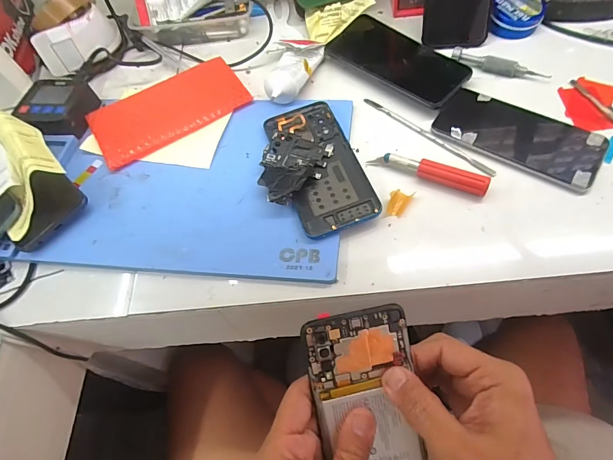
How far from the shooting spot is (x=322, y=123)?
1.352 feet

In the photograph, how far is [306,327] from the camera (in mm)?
254

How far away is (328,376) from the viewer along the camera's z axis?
25.6cm

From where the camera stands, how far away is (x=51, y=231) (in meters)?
0.369

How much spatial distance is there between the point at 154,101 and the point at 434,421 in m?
0.428

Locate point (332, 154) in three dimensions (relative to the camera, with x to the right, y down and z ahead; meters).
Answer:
(0.028, -0.078, 0.385)

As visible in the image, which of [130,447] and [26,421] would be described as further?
[130,447]

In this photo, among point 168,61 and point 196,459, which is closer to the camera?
point 196,459

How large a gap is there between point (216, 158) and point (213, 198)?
0.053 m

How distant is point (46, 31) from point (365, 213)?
46.4 cm

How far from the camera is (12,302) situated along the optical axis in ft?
1.192

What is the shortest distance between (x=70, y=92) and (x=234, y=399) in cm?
43.3

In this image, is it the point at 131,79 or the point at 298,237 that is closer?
the point at 298,237

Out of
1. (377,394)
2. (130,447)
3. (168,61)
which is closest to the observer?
(377,394)

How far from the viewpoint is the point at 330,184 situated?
0.368m

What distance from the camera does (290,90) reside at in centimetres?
41.6

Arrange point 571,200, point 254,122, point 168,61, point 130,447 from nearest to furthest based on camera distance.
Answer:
point 571,200
point 254,122
point 168,61
point 130,447

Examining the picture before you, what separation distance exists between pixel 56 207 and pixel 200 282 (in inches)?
6.37

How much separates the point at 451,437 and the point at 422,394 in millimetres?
28

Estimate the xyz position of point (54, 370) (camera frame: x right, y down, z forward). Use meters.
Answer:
(-0.256, 0.143, 0.394)

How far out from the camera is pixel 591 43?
0.430m

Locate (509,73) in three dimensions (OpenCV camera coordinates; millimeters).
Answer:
(236, -181, 418)

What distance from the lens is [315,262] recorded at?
1.084 feet
